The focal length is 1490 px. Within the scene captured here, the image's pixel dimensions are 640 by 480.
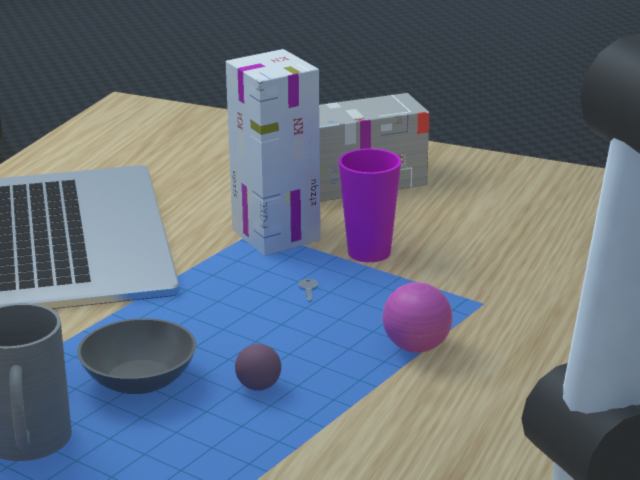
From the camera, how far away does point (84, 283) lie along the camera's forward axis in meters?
1.534

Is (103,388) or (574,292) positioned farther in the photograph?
(574,292)

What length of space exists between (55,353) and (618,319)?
502 mm

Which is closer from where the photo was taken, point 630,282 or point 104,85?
point 630,282

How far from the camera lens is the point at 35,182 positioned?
5.783 ft

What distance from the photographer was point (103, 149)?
6.175 ft

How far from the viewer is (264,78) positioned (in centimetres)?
153.0

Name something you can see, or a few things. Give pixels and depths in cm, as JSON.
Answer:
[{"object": "key", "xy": [308, 287], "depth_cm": 154.0}, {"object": "mug", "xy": [32, 383], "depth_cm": 124.2}]

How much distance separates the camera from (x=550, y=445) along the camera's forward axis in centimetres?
102.7

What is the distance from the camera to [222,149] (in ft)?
6.163

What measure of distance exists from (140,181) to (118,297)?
276 millimetres

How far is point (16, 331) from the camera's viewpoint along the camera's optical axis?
1299 millimetres

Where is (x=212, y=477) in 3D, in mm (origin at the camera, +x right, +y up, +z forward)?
(-90, -199, 1248)

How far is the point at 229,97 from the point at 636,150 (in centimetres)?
73.1

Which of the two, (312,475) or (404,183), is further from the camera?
(404,183)

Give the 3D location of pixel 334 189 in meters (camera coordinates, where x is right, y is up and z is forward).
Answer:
(0.017, 0.059, 1.735)

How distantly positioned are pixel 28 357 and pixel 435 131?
2398mm

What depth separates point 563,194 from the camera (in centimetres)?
174.8
